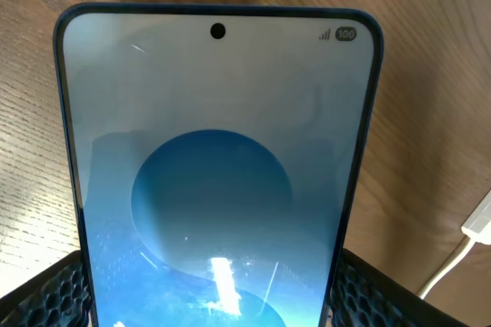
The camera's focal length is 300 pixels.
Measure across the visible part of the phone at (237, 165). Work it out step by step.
Physical span ≈ 7.6 cm
Opposite edges: (70, 165), (359, 165)
Span in pixels = 359 - 70 = 289 px
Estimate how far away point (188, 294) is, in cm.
9.1
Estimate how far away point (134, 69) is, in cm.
7.0
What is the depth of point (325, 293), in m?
0.087
